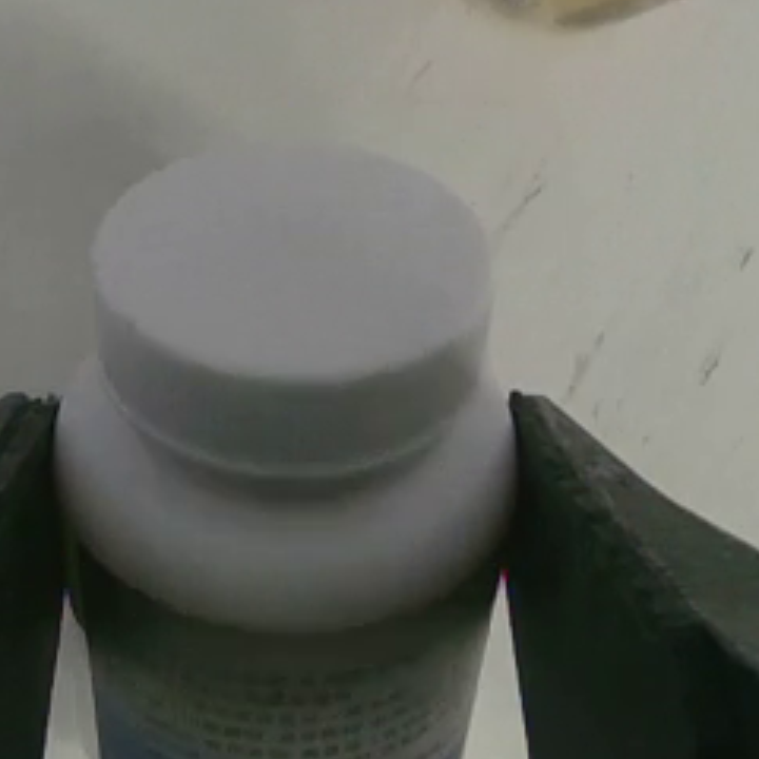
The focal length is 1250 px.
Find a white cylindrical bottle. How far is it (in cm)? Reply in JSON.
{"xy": [283, 431], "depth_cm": 10.3}
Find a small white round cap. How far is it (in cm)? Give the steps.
Pixel: (292, 292)
Endpoints: (96, 311), (488, 311)
Size in the image = 488 − 96 = 392 px
Actual size ≈ 3.4 cm
Depth = focal length × actual size / size in the image = 1250 × 3.4 / 392 = 10.8 cm
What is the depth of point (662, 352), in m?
0.214
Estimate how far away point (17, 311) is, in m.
0.179
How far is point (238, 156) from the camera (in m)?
0.123
